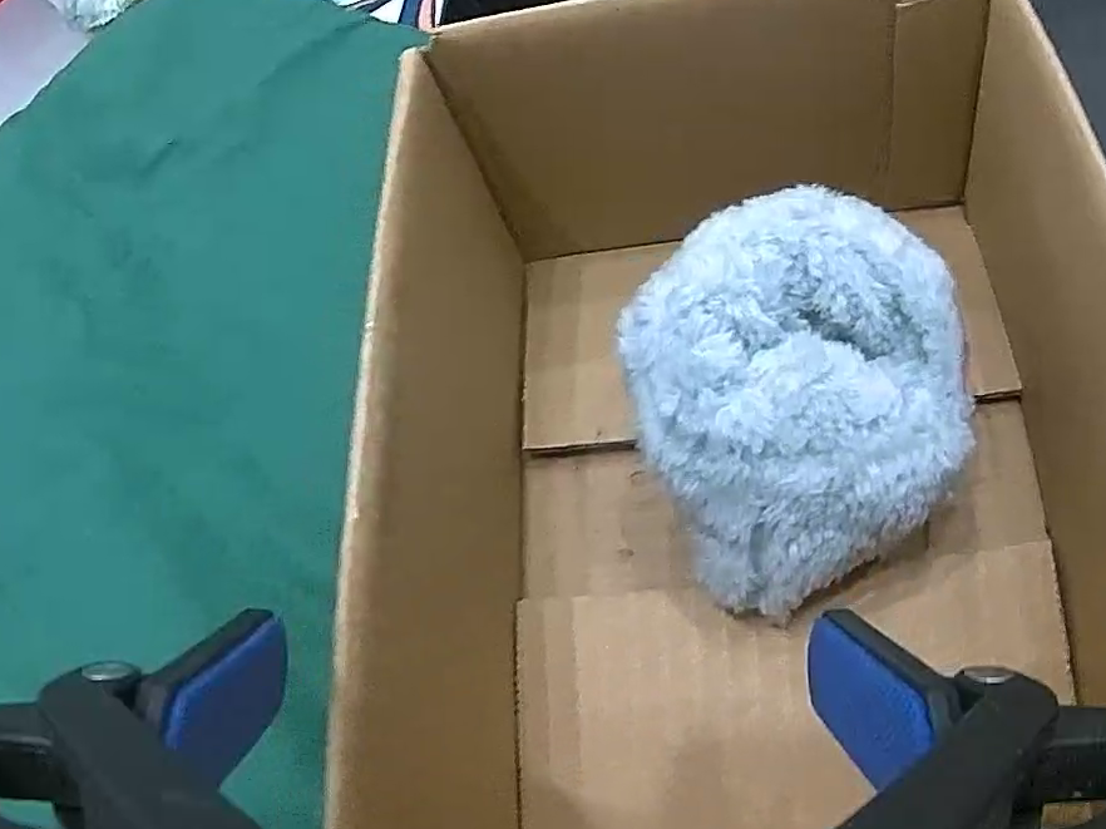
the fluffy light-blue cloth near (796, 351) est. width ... 74mm
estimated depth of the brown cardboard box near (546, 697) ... 230mm
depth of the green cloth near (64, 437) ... 351mm
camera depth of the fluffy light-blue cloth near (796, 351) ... 190mm
